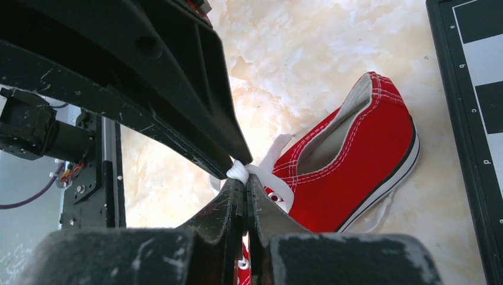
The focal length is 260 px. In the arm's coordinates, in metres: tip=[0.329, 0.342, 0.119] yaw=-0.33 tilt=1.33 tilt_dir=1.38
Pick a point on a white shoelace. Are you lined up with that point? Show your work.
White shoelace: pixel (239, 171)
Spot straight below the gripper: (244, 179)
Gap right in the picture ≈ 0.005 m
Gap up in the picture ≈ 0.000 m
Picture right, in the arm's axes = (cos(yaw), sin(yaw)) = (cos(-0.33), sin(-0.33)) = (0.946, -0.324)
Picture up, in the arm's axes = (-sin(yaw), cos(yaw)) = (0.324, 0.946)
Move = gap right * picture right + gap up * picture up = 0.005 * (0.946, -0.324) + 0.000 * (0.324, 0.946) = (0.005, -0.002) m
New position = tip + move = (0.329, 0.342) + (0.005, -0.002) = (0.334, 0.340) m
Distance to move = sqrt(0.005^2 + (-0.002)^2) = 0.005 m
Lined up (within 0.02 m)? 0.005 < 0.02, so yes
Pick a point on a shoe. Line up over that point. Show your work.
Shoe: pixel (346, 164)
Spot straight below the gripper: (244, 179)
Gap right in the picture ≈ 0.050 m
Gap up in the picture ≈ 0.014 m
Picture right, in the arm's axes = (cos(yaw), sin(yaw)) = (cos(-0.33), sin(-0.33)) = (0.946, -0.324)
Picture up, in the arm's axes = (-sin(yaw), cos(yaw)) = (0.324, 0.946)
Move = gap right * picture right + gap up * picture up = 0.050 * (0.946, -0.324) + 0.014 * (0.324, 0.946) = (0.052, -0.003) m
New position = tip + move = (0.329, 0.342) + (0.052, -0.003) = (0.381, 0.339) m
Distance to move = sqrt(0.052^2 + (-0.003)^2) = 0.052 m
Lined up already (within 0.02 m)? 0.052 >= 0.02, so no
